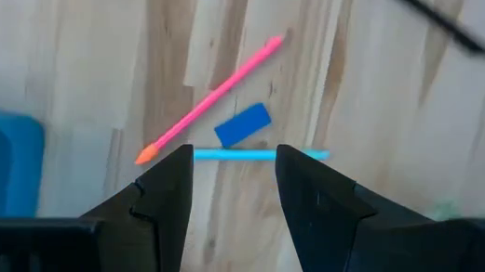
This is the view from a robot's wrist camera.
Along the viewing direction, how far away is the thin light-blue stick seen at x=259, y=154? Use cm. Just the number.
28.5
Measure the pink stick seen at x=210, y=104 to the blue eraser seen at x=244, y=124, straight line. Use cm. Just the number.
3.7
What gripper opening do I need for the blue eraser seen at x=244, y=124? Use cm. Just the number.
2.5
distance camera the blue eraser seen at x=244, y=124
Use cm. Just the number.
28.1
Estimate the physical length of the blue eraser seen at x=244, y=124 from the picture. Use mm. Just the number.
52
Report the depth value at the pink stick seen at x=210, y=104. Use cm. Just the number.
27.7
